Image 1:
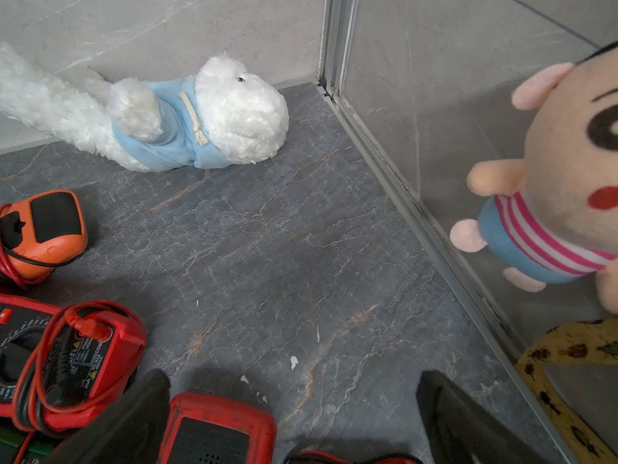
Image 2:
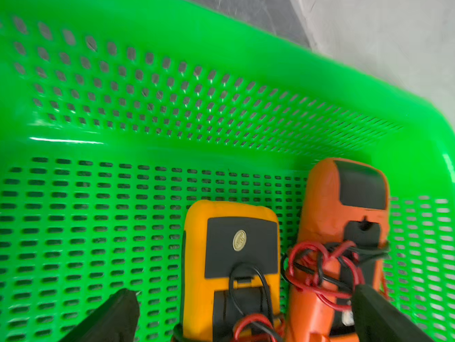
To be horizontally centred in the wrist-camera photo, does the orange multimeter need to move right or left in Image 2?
left
